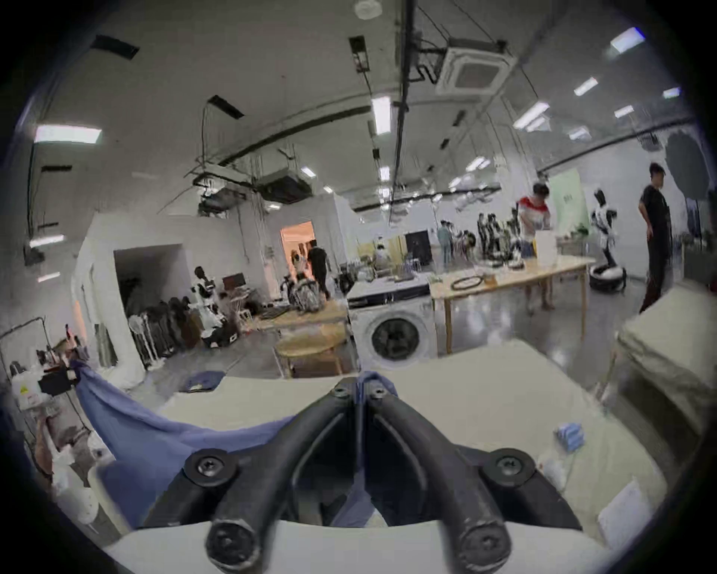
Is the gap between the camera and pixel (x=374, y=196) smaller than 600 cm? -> Nope.
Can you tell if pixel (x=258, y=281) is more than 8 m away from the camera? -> Nope.
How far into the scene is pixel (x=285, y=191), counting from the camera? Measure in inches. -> 204.2 in.
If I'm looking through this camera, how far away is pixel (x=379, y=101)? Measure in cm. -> 248.7 cm.
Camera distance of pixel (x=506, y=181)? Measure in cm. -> 477.6 cm.
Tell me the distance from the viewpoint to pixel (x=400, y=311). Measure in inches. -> 56.3 in.
